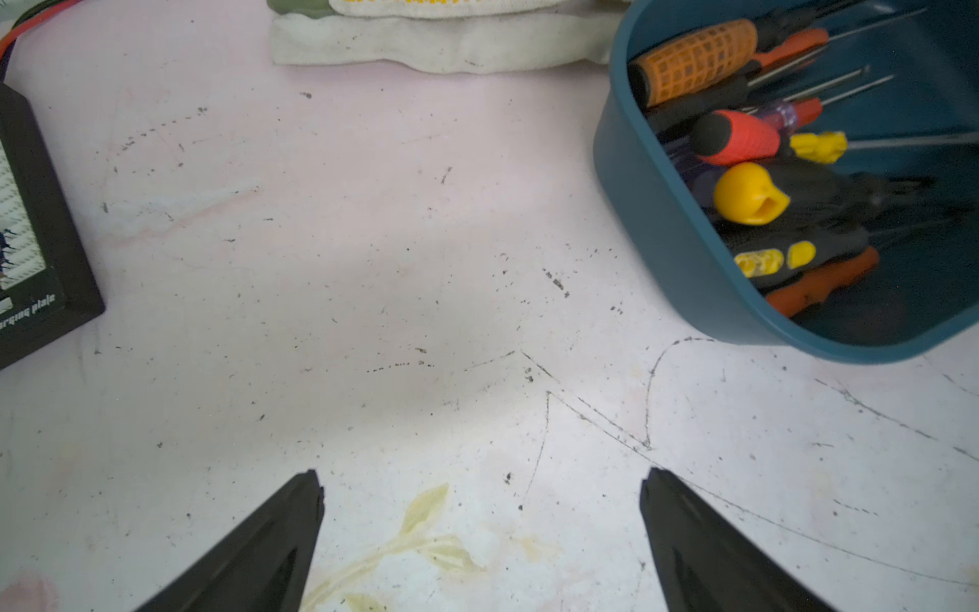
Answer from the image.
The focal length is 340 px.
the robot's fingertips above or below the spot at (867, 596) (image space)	above
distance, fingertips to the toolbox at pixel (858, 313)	7.4 in
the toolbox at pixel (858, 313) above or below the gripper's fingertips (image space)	above
